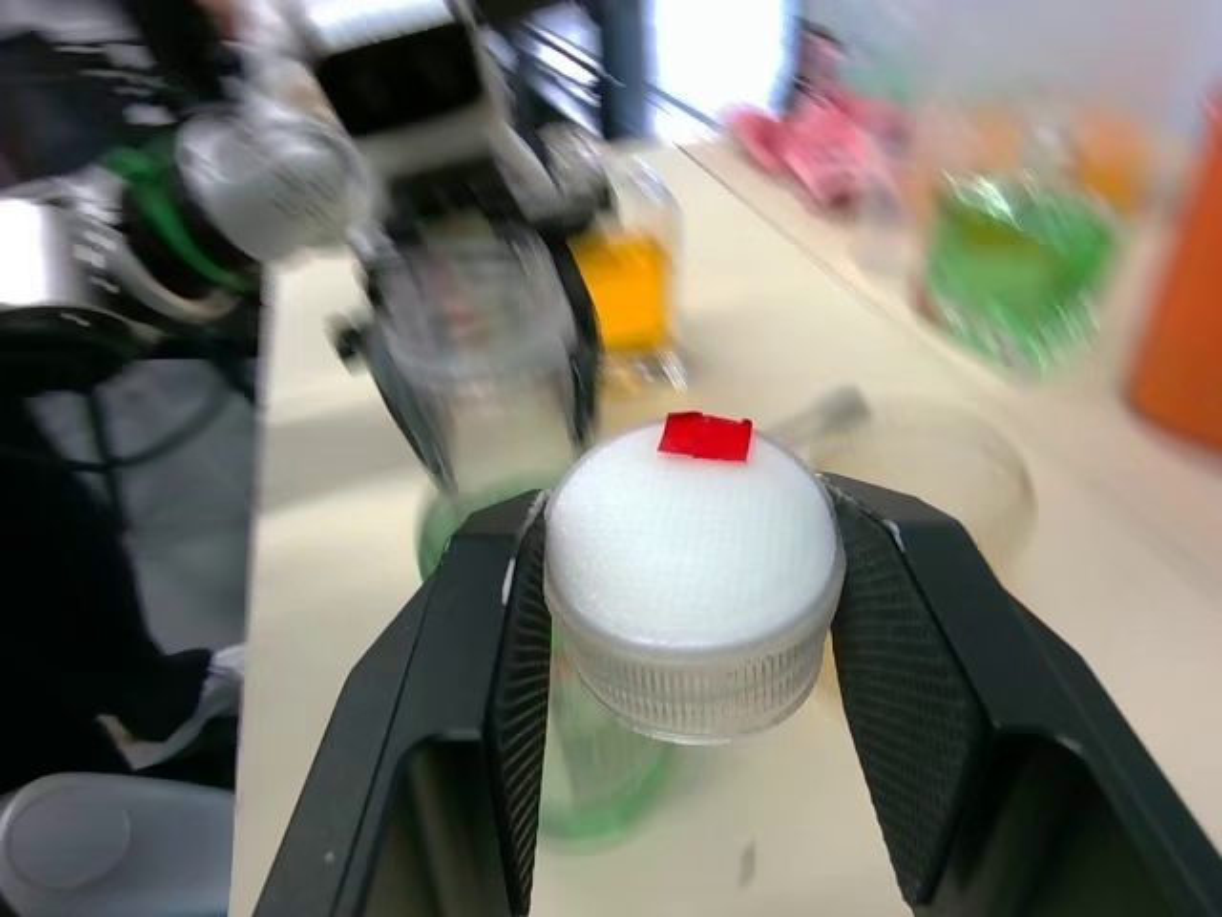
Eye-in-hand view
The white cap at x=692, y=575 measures 3.4 cm across.
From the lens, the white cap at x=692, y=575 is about 8.4 cm away.
